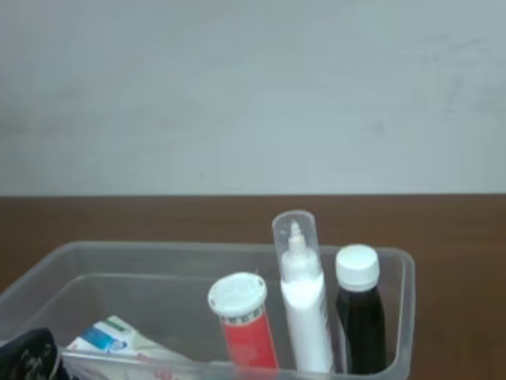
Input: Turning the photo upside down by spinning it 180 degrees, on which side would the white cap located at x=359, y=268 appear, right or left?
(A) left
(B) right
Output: (A)
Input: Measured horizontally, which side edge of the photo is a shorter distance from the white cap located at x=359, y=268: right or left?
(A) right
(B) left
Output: (A)
